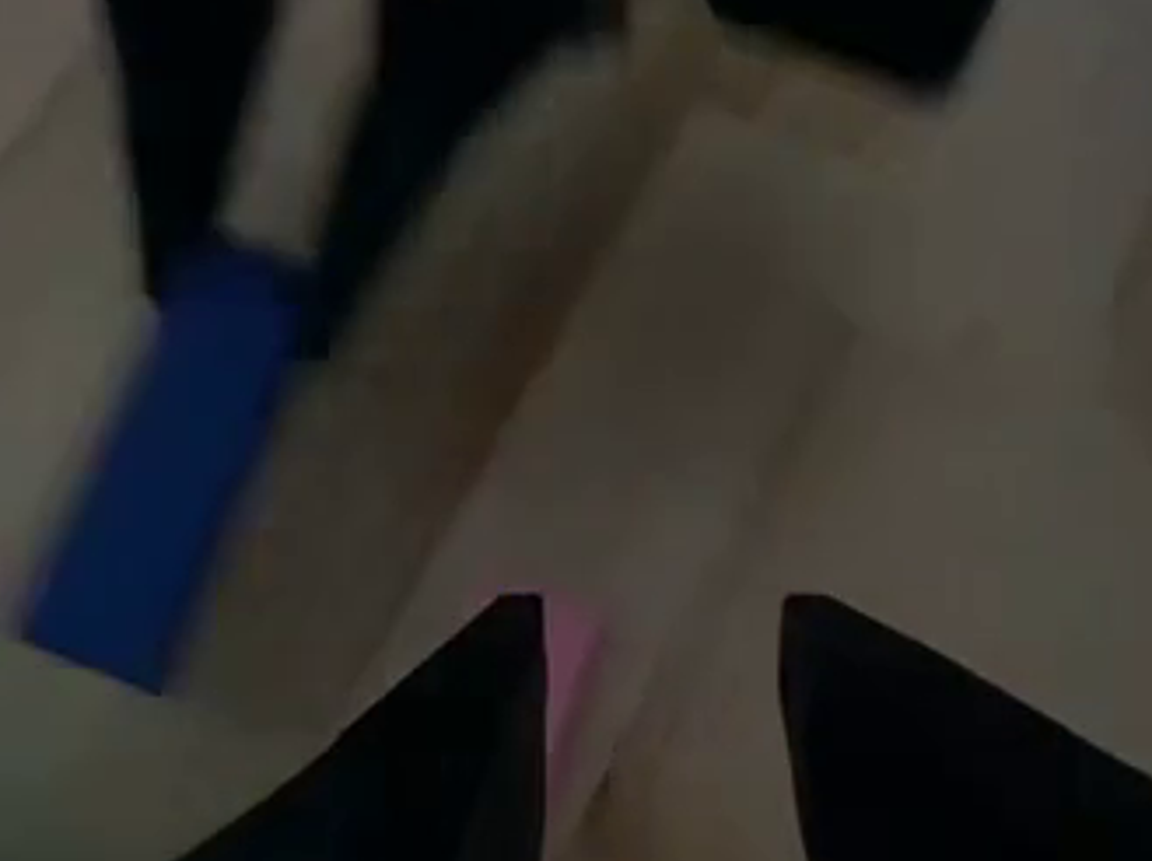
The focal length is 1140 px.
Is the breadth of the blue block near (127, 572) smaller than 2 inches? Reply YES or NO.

YES.

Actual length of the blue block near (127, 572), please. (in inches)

2.8

